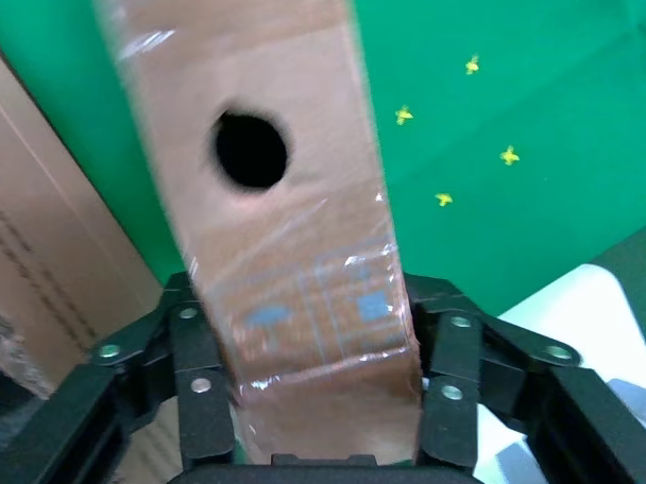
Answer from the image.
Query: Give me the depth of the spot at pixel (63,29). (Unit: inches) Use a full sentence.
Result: The distance between the lens and the spot at pixel (63,29) is 10.7 inches.
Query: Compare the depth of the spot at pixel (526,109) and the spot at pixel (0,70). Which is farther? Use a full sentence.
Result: Of the spot at pixel (526,109) and the spot at pixel (0,70), the more distant from the viewpoint is the spot at pixel (526,109).
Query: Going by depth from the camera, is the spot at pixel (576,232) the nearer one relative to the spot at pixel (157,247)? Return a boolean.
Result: false
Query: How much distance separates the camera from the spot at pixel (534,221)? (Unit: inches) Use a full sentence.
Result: The z-distance from the camera to the spot at pixel (534,221) is 15.2 inches.
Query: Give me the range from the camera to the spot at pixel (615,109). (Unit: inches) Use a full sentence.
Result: The depth of the spot at pixel (615,109) is 14.9 inches.
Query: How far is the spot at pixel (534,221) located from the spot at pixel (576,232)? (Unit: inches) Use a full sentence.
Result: The direct distance between the spot at pixel (534,221) and the spot at pixel (576,232) works out to 1.6 inches.
